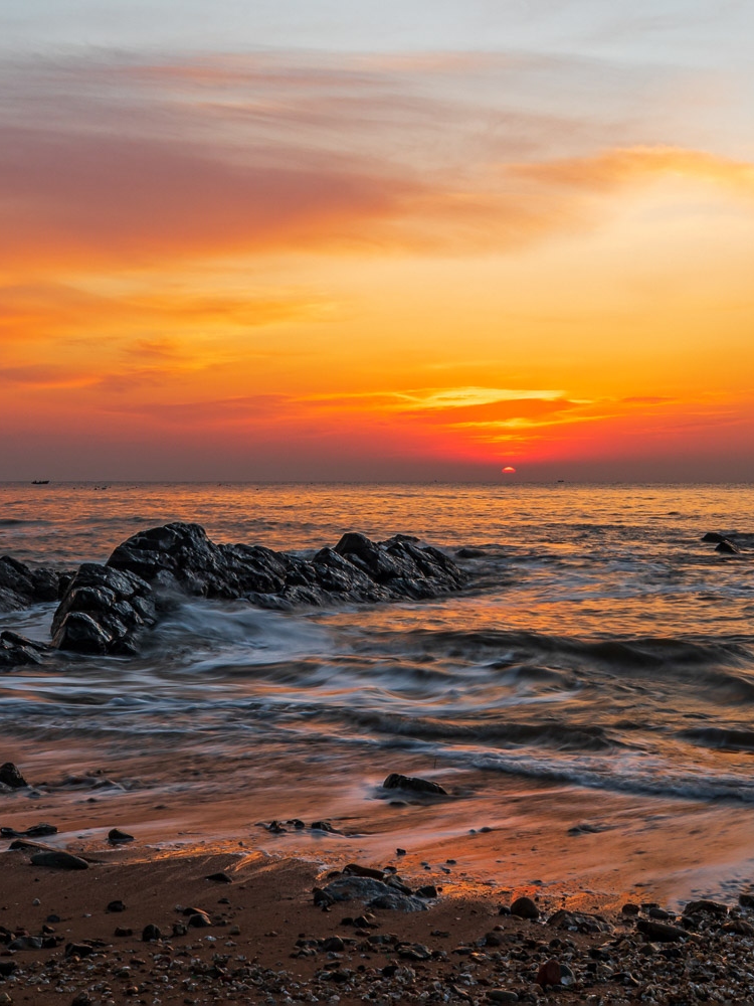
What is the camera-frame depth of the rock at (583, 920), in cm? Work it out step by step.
Edge pixels: (548, 918), (612, 928)
Real size across the line of sight ≈ 28.4 cm
Apparent size = √((612 − 548)² + (928 − 918)²) = 65 px
Focal length ≈ 990 px
Depth = focal length × real size / apparent size = 990 × 28.4 / 65 = 432.6 cm
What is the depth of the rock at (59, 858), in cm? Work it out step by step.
Edge pixels: (31, 856), (89, 863)
Real size across the line of sight ≈ 30.1 cm
Apparent size = √((89 − 31)² + (863 − 856)²) = 58 px
Depth = focal length × real size / apparent size = 990 × 30.1 / 58 = 513.8 cm
